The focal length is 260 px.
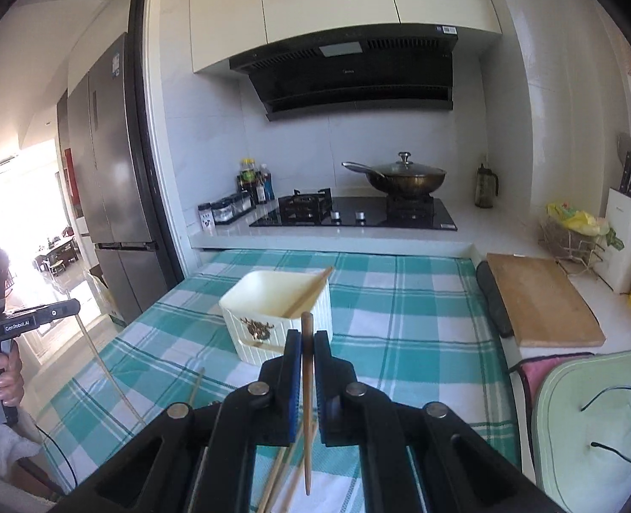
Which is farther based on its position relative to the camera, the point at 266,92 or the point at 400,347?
the point at 266,92

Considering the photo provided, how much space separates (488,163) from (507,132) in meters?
0.278

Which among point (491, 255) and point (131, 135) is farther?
point (131, 135)

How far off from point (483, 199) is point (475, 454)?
4.022 ft

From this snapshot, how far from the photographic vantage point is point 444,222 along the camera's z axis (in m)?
0.816

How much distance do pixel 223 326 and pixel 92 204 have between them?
1.349m

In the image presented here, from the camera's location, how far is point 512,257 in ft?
1.697

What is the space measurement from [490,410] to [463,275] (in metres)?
0.407

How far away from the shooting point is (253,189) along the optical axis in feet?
4.304

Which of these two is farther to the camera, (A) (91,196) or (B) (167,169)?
(A) (91,196)

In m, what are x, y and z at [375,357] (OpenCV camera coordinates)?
(0.106, 0.174, 0.423)

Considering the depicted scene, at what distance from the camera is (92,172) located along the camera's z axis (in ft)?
3.271

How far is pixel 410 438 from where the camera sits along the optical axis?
61 mm

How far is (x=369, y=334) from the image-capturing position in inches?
18.90

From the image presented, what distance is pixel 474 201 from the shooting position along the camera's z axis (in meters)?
1.071

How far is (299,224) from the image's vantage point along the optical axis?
0.951 m

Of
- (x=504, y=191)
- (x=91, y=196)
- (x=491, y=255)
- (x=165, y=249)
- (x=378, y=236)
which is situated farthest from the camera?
(x=91, y=196)

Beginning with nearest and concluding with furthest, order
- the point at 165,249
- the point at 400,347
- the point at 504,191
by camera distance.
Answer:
1. the point at 400,347
2. the point at 504,191
3. the point at 165,249

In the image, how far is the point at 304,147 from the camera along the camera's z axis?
128.1 centimetres

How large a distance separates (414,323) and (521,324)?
221mm

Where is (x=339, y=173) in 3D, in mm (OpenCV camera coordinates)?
(124, -424, 1285)

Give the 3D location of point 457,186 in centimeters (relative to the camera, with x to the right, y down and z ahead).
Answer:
(69.2, -34.6, 111.0)

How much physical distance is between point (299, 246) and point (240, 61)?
80.5cm
